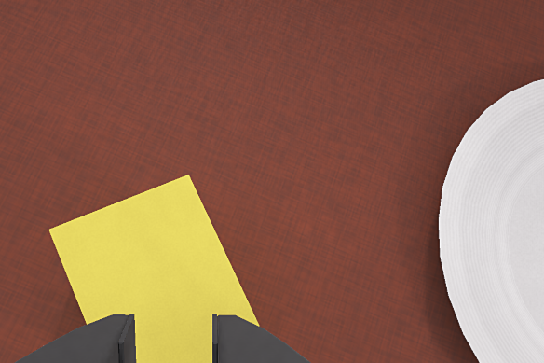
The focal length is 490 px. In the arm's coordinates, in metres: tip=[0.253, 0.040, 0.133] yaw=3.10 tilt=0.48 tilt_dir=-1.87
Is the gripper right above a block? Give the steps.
Block: at (166, 292)
Where the gripper would land: (165, 342)
Gap right in the image ~ 0.000 m
Gap up in the image ~ 0.017 m
Image right, in the arm's axes = (cos(yaw), sin(yaw)) = (cos(3.10), sin(3.10)) = (-0.999, 0.042)
Image up, in the arm's axes = (-sin(yaw), cos(yaw)) = (-0.042, -0.999)
Move = gap right * image right + gap up * image up = 0.000 * (-0.999, 0.042) + 0.017 * (-0.042, -0.999) = (-0.001, -0.017) m
New position = tip + move = (0.253, 0.040) + (-0.001, -0.017) = (0.252, 0.023) m
Distance to move = sqrt((-0.001)**2 + (-0.017)**2) = 0.017 m
Lined up (within 0.02 m)? 0.017 < 0.02, so yes
